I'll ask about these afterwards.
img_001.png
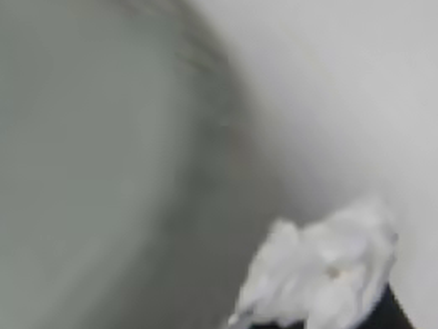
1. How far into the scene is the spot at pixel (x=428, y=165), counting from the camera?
It's roughly 28.0 cm from the lens.
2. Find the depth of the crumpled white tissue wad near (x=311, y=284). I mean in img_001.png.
It's roughly 10.8 cm from the lens.
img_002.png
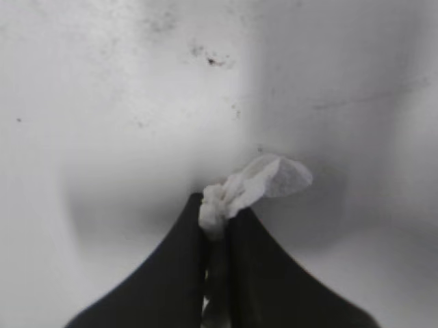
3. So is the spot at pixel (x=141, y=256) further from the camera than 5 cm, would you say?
Yes.
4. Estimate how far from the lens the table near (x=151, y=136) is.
The table near (x=151, y=136) sits about 10.6 cm away.
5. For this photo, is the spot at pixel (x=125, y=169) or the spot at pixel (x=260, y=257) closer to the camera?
That's the spot at pixel (x=260, y=257).
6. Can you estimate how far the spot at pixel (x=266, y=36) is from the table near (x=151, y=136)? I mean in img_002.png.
Around 4.6 cm.
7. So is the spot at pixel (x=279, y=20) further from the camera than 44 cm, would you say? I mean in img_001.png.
No.
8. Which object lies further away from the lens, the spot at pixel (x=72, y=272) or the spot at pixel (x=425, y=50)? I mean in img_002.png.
That's the spot at pixel (x=72, y=272).
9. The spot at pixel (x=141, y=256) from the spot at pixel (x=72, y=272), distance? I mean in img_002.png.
~2.9 cm
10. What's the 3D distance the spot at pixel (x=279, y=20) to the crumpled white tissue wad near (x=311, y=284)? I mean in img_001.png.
I get 20.5 cm.
